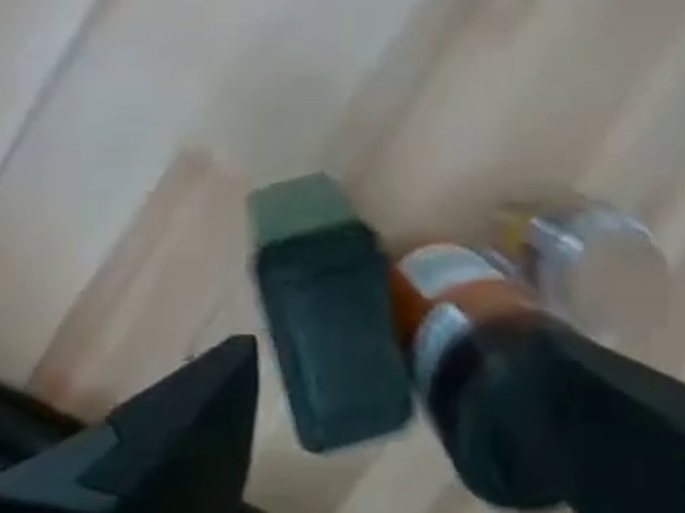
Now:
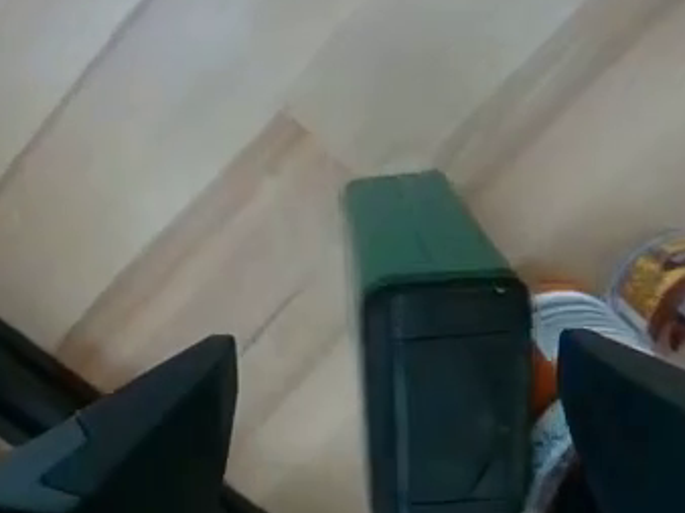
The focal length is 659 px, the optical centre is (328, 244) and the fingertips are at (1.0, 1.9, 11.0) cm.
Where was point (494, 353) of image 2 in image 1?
[361, 285]
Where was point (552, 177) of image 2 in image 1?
[416, 161]
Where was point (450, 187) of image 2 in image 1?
[335, 185]
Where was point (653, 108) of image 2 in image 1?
[482, 93]
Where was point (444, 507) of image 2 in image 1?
[350, 418]
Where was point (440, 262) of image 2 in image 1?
[308, 223]
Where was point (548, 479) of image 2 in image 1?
[426, 369]
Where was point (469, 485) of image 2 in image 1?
[364, 394]
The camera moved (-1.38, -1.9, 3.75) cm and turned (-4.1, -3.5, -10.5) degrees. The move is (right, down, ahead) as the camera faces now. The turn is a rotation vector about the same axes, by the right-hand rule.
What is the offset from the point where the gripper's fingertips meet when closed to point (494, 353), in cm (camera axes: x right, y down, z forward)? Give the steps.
Match in image 1: (361, 285)
Lens distortion: small
Corrected for the turn = (361, 285) rotated by (4.1, 3.5, 10.5) degrees = (397, 247)
Shift in y = 247 − 353 = -106 px
Pixels from centre = 247 − 244 = 3 px
Depth = (focal length × move down − pixels from centre × move ahead) ÷ shift = (659 × (-1.9) − 3 × 3.75) ÷ (-106) = (-1252.1 − 11.25) ÷ (-106) = -1263.35 ÷ (-106) = 11.9 cm
Right of the camera = (x − centre x) × depth ÷ focal length = (494 − 328) × 11.9 ÷ 659 = 3.0 cm
Down from the camera = (y − centre y) × depth ÷ focal length = (353 − 244) × 11.9 ÷ 659 = 2.0 cm
Offset = (right, down, depth) − fingertips = (3.0, 2.0, 11.9) − (1.0, 1.9, 11.0) = (2.0, 0.1, 0.9) cm
Between the fingers? maybe
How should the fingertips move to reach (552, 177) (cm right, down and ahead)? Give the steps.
Match in image 1: (416, 161)
Lens distortion: small
Corrected for the turn = (416, 161) rotated by (4.1, 3.5, 10.5) degrees = (477, 133)
Shift in x = 477 − 552 = -75 px
Pixels from centre = 477 − 328 = 149 px
Depth = (focal length × move right − pixels from centre × move ahead) ÷ shift = (659 × (-1.38) − 149 × 3.75) ÷ (-75) = (-909.42 − 558.75) ÷ (-75) = -1468.17 ÷ (-75) = 19.6 cm
Right of the camera = (x − centre x) × depth ÷ focal length = (552 − 328) × 19.6 ÷ 659 = 6.7 cm
Down from the camera = (y − centre y) × depth ÷ focal length = (177 − 244) × 19.6 ÷ 659 = -2.0 cm
Offset = (right, down, depth) − fingertips = (6.7, -2.0, 19.6) − (1.0, 1.9, 11.0) = (5.7, -3.9, 8.6) cm
Between the fingers? no
